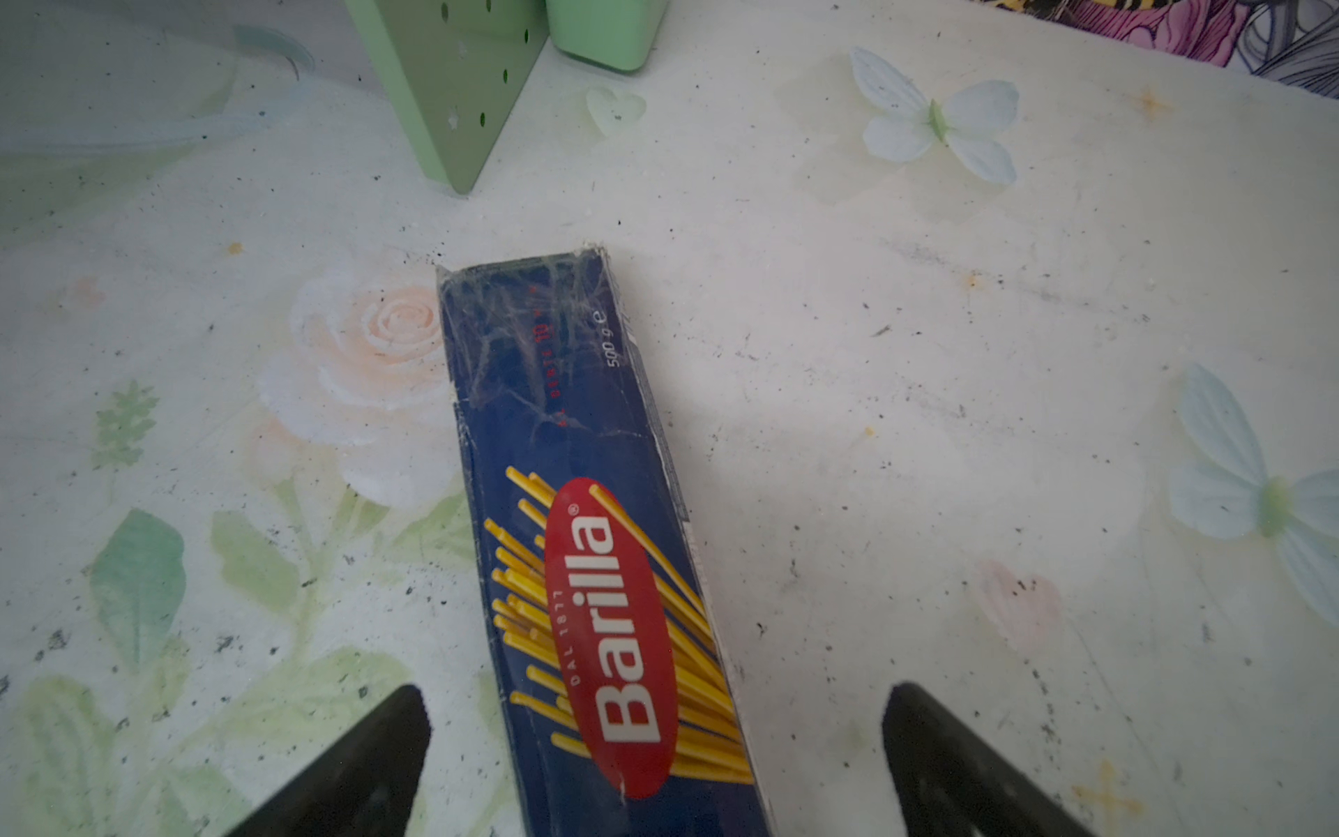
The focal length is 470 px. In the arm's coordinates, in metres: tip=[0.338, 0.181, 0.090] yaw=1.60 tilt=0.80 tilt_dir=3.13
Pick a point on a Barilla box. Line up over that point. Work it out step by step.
Barilla box: at (625, 730)
Going straight down, the gripper lands at: (644, 682)
Offset right in the image ≈ -0.005 m
Offset up in the image ≈ -0.011 m
Image right, in the arm's axes = (cos(yaw), sin(yaw)) = (cos(1.60), sin(1.60)) = (-0.029, 1.000)
Image up, in the arm's axes = (-sin(yaw), cos(yaw)) = (-1.000, -0.029)
Move = offset right · image right + offset up · image up = -0.005 · (-0.029, 1.000) + (-0.011) · (-1.000, -0.029) = (0.011, -0.005) m
Goal = tip + move = (0.338, 0.181) + (0.011, -0.005) = (0.349, 0.176) m
Length of the move = √(0.011² + (-0.005)²) = 0.012 m
Lined up already (within 0.02 m)? 0.012 < 0.02, so yes
